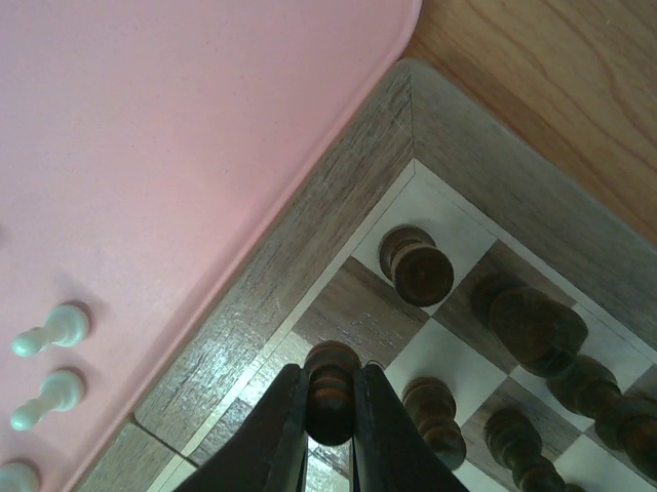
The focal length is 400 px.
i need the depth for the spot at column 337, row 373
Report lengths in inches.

3.5

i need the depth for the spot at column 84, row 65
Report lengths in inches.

5.4

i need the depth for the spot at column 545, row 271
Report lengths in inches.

4.6

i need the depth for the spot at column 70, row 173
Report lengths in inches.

5.6

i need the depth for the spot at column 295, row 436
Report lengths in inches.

2.6

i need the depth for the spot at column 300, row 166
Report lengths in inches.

5.4

